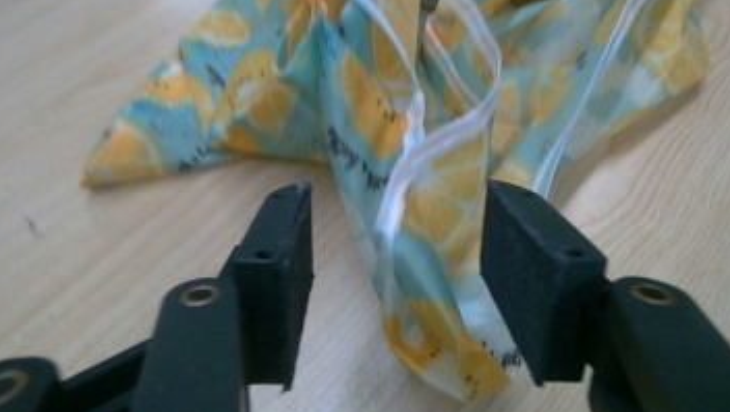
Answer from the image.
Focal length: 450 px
[request] How far are the surface at column 241, row 284 and the surface at column 660, row 263 from each other?
A. 15 cm
B. 9 cm
[reply] A. 15 cm
[request] Work out how far the surface at column 525, row 141 is from the surface at column 195, row 290.
A. 23 cm
B. 63 cm
C. 38 cm
D. 14 cm
[reply] D. 14 cm
[request] From where this photo was taken, how far away is the surface at column 241, row 284?
A. 11 cm
B. 7 cm
[reply] B. 7 cm
[request] Distance of the surface at column 519, row 110 from the lens?
A. 18 cm
B. 78 cm
C. 29 cm
D. 48 cm
[reply] A. 18 cm
[request] From where this photo was taken, how far away is the surface at column 660, row 263?
A. 63 cm
B. 16 cm
C. 40 cm
D. 26 cm
[reply] B. 16 cm
[request] Which is closer to the camera if you compare the surface at column 334, row 292 and the surface at column 195, row 290?
A. the surface at column 195, row 290
B. the surface at column 334, row 292
[reply] A. the surface at column 195, row 290
[request] How long would a straight line from the surface at column 519, row 110 to the surface at column 239, row 210 be?
A. 19 cm
B. 12 cm
[reply] B. 12 cm
[request] Tell me the distance between the camera and the surface at column 525, row 141.
A. 44 cm
B. 11 cm
C. 28 cm
D. 18 cm
[reply] D. 18 cm
